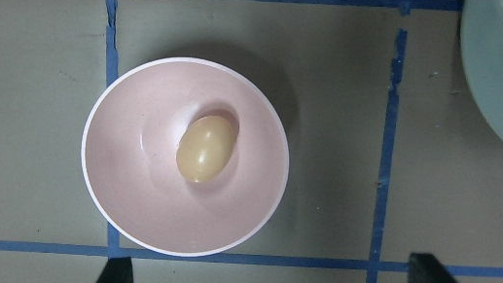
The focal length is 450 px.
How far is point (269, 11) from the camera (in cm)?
37.1
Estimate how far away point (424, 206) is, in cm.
40.6
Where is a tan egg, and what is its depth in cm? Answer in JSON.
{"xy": [206, 143], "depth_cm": 35.8}
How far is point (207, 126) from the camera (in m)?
0.363
